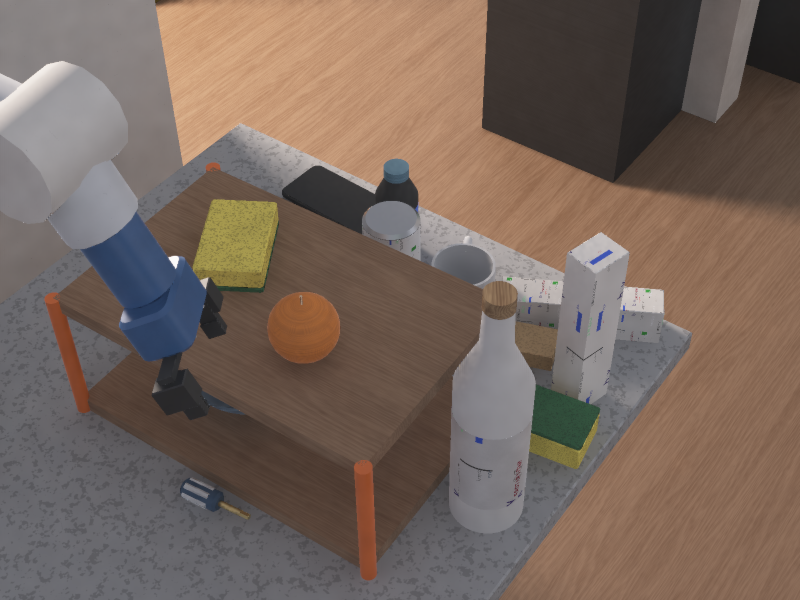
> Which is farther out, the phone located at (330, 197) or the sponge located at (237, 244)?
the phone
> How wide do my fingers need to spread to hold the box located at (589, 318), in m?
0.06m
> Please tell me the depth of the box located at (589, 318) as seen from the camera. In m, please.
1.23m
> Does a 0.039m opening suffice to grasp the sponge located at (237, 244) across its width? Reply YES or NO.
NO
